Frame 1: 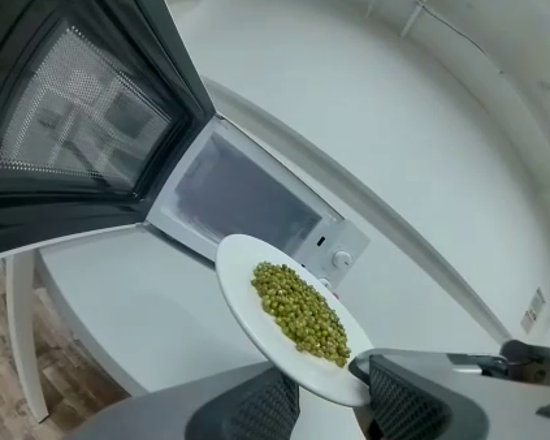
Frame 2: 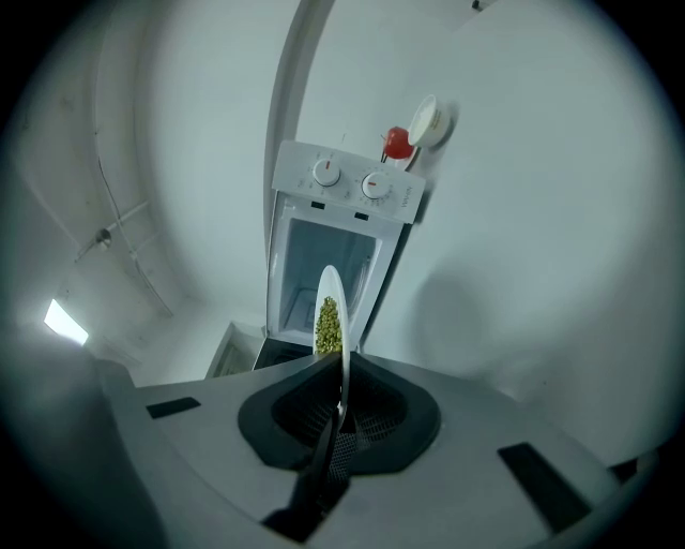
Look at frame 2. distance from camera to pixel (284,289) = 34.6 cm
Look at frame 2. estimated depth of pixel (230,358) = 280.4 cm
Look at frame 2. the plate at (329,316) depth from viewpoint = 14.1 cm
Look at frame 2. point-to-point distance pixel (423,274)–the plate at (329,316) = 16.8 cm
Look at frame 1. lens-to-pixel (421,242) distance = 123.4 cm
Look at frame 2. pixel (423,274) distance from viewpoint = 23.4 cm
